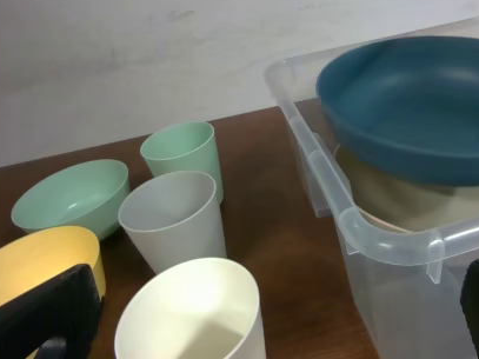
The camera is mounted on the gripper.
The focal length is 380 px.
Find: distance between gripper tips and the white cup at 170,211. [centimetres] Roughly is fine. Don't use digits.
Twenty-six centimetres
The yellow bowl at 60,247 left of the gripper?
Yes
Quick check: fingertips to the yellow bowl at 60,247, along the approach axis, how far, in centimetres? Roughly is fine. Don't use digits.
Twenty centimetres
